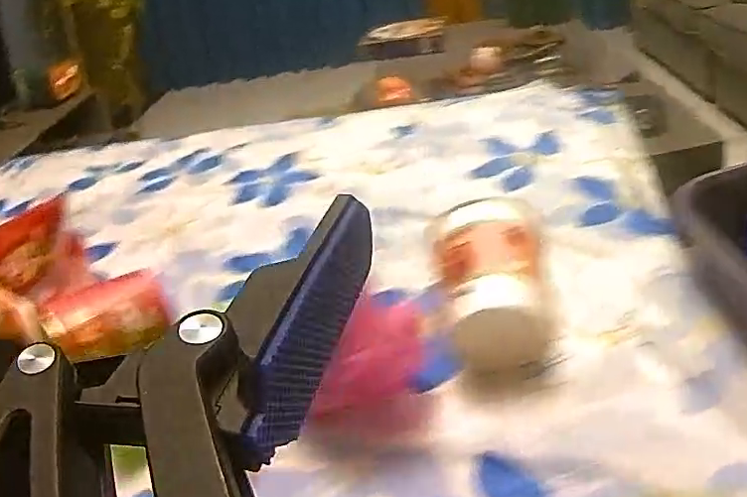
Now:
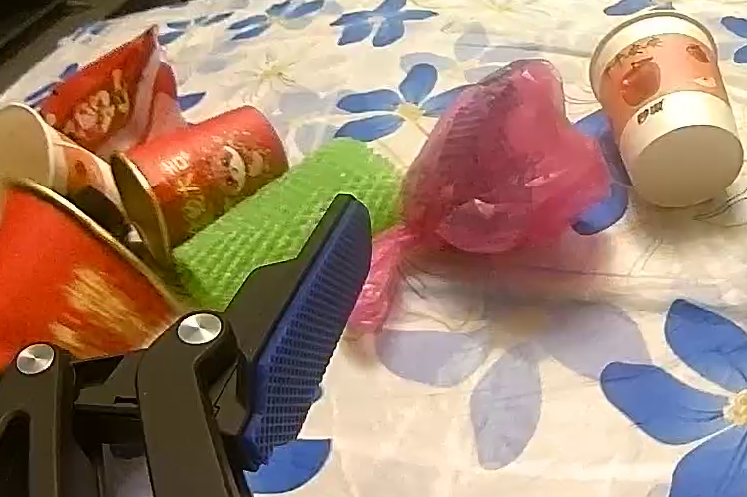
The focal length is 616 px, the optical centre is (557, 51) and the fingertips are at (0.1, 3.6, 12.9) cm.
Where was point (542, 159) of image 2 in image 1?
[368, 334]
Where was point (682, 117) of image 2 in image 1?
[487, 299]
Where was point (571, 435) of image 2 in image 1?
out of view
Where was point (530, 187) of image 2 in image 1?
[355, 359]
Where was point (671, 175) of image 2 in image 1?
[484, 345]
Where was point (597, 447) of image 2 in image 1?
out of view
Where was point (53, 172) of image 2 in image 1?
out of view
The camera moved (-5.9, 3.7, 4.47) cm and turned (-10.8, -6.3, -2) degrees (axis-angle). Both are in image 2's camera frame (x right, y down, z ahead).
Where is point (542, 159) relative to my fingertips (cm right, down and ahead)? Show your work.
Same point in image 1: (368, 334)
Lens distortion: too large to triangulate
Depth by eye ≈ 22.0 cm
Right of the camera = (x - centre x) × depth / focal length = (542 - 557) × 22.0 / 616 = -0.5 cm
Down from the camera = (y - centre y) × depth / focal length = (159 - 51) × 22.0 / 616 = 3.9 cm
From the fingertips = (right, down, depth) - fingertips = (-0.5, 3.9, 22.0) - (0.1, 3.6, 12.9) = (-0.6, 0.3, 9.1) cm
Is that point where the fingertips would close? no
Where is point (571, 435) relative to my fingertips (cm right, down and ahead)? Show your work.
Same point in image 1: out of view, so can't triangulate
Depth by eye ≈ 17.9 cm
Right of the camera ≈ 0.5 cm
Down from the camera ≈ 13.0 cm
From the fingertips = (right, down, depth) - fingertips = (0.5, 13.0, 17.9) - (0.1, 3.6, 12.9) = (0.4, 9.4, 5.0) cm
Is that point where the fingertips would close? no
